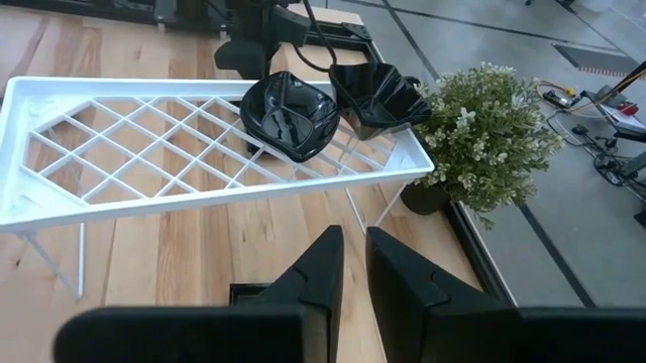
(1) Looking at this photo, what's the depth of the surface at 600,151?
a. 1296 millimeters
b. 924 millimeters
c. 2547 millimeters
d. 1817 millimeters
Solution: c
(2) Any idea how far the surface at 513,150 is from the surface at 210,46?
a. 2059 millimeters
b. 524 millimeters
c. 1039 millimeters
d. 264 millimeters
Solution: b
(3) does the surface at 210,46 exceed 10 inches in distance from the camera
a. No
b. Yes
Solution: b
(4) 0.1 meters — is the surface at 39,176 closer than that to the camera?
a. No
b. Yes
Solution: a
